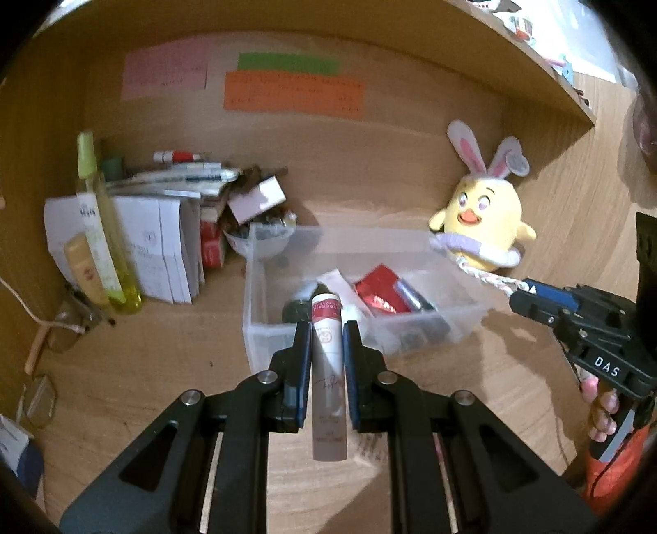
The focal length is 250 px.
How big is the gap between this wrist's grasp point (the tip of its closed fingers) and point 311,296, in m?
0.115

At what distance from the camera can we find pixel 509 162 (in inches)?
13.74

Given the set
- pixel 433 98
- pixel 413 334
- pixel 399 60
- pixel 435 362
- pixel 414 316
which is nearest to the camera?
pixel 414 316

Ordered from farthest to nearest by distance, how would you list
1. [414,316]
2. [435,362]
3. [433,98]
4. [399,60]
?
[433,98] → [399,60] → [435,362] → [414,316]

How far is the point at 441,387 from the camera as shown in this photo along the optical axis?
226mm

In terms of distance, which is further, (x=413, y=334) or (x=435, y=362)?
(x=435, y=362)

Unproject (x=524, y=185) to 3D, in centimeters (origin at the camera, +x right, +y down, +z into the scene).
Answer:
(37.9, -15.3, 35.7)

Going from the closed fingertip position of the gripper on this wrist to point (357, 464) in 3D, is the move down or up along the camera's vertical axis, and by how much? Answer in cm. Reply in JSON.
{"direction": "down", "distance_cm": 12.8}

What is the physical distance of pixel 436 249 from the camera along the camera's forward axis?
34.2cm

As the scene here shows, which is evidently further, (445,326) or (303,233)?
(303,233)

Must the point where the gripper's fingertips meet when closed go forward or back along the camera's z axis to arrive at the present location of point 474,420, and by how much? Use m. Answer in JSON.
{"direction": "back", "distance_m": 0.080}

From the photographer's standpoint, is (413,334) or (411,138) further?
(411,138)

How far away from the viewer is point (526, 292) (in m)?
0.145

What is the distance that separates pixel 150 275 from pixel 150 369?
11.4cm

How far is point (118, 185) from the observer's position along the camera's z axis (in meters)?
0.212

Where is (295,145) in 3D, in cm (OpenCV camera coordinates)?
(-4.9, -18.3, 35.3)

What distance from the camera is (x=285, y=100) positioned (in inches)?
12.12

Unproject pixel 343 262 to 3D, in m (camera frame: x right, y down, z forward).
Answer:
(0.022, -0.003, 0.353)

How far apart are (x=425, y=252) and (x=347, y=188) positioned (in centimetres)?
16.7

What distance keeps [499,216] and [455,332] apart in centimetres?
22.3

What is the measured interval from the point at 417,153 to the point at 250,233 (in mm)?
321

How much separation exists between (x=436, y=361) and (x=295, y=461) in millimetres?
187

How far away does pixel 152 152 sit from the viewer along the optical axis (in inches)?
11.54

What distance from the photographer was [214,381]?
20.3 centimetres

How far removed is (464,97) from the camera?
340mm

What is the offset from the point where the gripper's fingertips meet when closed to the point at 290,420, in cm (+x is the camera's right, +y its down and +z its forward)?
(-1.0, 0.9, -7.0)

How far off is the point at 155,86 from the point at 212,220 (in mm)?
245
